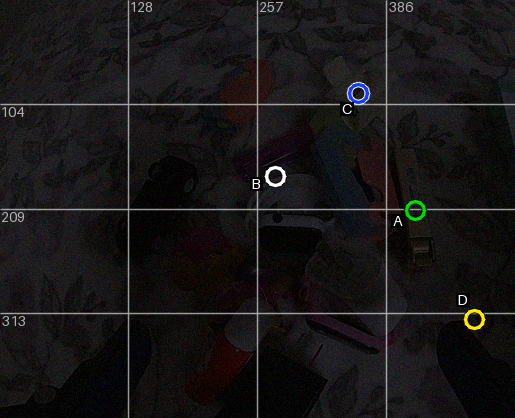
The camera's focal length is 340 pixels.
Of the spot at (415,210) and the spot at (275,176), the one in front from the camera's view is the spot at (415,210).
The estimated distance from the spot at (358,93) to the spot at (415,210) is 95 millimetres.
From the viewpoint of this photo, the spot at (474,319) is 170 millimetres away.
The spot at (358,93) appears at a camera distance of 225 millimetres.
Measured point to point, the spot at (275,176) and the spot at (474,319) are 168 millimetres apart.
